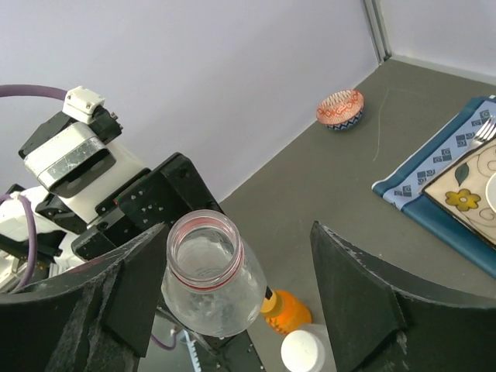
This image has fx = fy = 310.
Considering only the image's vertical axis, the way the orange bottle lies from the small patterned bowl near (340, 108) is down.
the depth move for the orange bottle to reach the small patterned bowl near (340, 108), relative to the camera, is farther
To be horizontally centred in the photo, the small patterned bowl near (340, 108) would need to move left.
